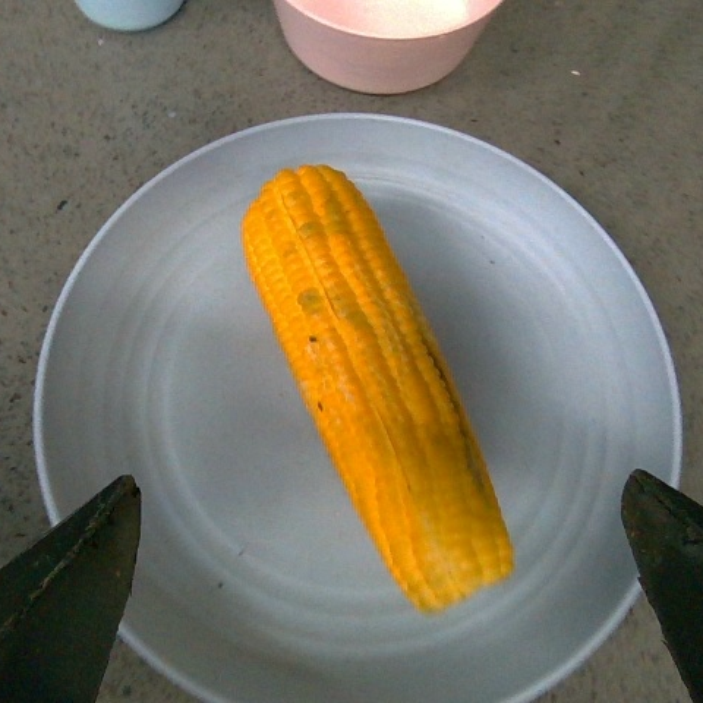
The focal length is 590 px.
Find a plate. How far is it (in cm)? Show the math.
Location: (170, 412)
Endpoints: (34, 408), (680, 408)
Apparent size = 680 − 34 = 646 px
True size ≈ 21.9 cm
Depth = focal length × true size ÷ apparent size = 590 × 21.9 ÷ 646 = 20.0 cm
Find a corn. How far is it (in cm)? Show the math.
Location: (366, 375)
Endpoints: (278, 174), (472, 592)
Apparent size = √((472 − 278)² + (592 − 174)²) = 461 px
True size ≈ 14.8 cm
Depth = focal length × true size ÷ apparent size = 590 × 14.8 ÷ 461 = 18.9 cm
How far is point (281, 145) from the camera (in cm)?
23.5
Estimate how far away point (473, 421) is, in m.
0.222
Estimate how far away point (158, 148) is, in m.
0.265
